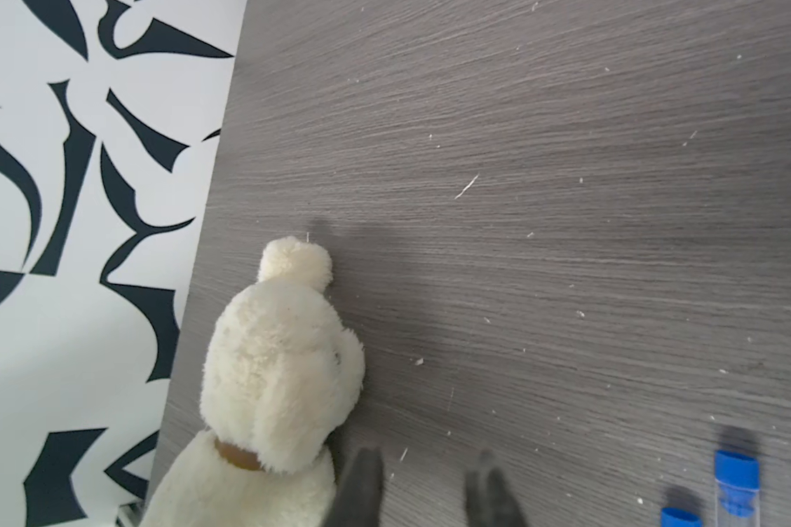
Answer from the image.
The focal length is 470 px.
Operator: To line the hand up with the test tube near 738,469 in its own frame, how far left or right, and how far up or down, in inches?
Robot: 4.7 inches right, then 3.4 inches down.
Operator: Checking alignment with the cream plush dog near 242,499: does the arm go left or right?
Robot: Left.
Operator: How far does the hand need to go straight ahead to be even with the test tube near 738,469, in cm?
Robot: 6.3 centimetres.
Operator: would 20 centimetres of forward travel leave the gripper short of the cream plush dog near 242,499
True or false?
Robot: False.
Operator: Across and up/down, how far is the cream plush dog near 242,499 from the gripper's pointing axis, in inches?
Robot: 4.8 inches left, then 7.6 inches down.
